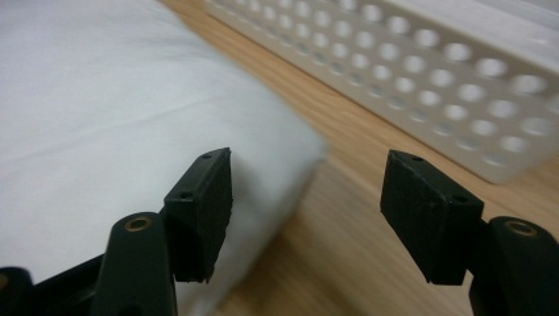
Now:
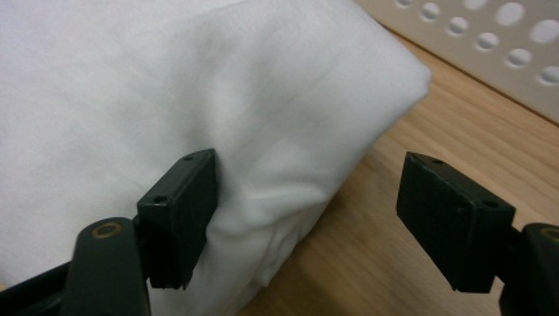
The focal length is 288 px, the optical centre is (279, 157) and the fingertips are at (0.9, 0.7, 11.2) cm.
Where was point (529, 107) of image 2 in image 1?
[458, 164]
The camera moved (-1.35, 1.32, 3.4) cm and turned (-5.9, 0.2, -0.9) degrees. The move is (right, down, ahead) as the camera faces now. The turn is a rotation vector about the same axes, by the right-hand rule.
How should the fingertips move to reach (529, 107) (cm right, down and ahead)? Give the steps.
Match in image 1: (458, 164)
Lens distortion: small
Corrected for the turn = (458, 164) rotated by (5.9, -0.2, 0.9) degrees = (457, 137)
Shift in x = 457 - 529 = -72 px
Pixels from centre = 457 - 279 = 178 px
Depth = (focal length * move right - pixels from centre * move ahead) / shift = (288 * (-1.35) - 178 * 3.4) / (-72) = (-388.8 - 605.2) / (-72) = -994 / (-72) = 13.8 cm
Right of the camera = (x - centre x) * depth / focal length = (529 - 279) * 13.8 / 288 = 12.0 cm
Down from the camera = (y - centre y) * depth / focal length = (107 - 157) * 13.8 / 288 = -2.4 cm
From the fingertips = (right, down, depth) - fingertips = (12.0, -2.4, 13.8) - (0.9, 0.7, 11.2) = (11.1, -3.1, 2.6) cm
Between the fingers? no
